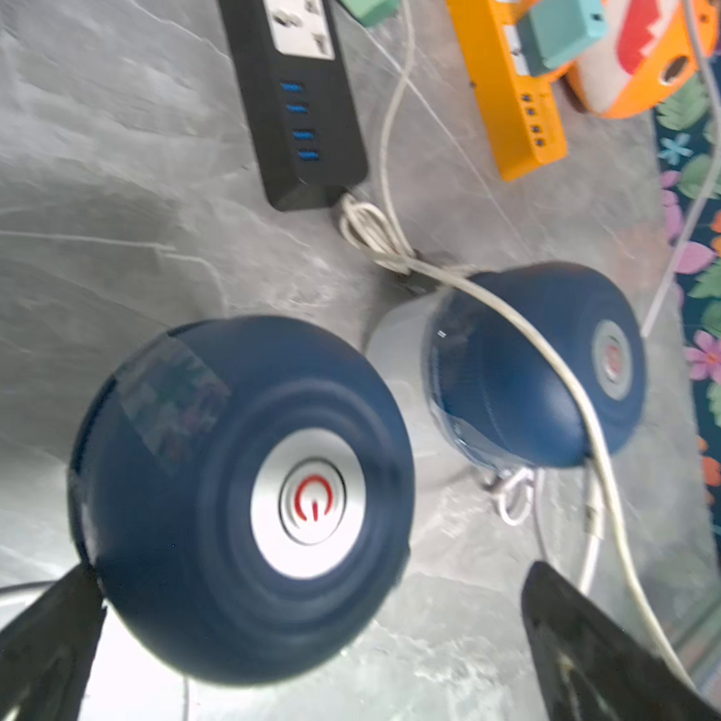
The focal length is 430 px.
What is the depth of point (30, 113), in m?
0.173
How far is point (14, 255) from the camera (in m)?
0.165
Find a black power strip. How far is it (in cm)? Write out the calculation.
Location: (274, 7)
Endpoints: (240, 89), (343, 64)
Apparent size = sqrt((343 - 240)^2 + (89 - 64)^2) = 106 px
Actual size: about 5.4 cm
Depth = focal length * actual size / apparent size = 430 * 5.4 / 106 = 21.9 cm
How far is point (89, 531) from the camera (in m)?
0.086
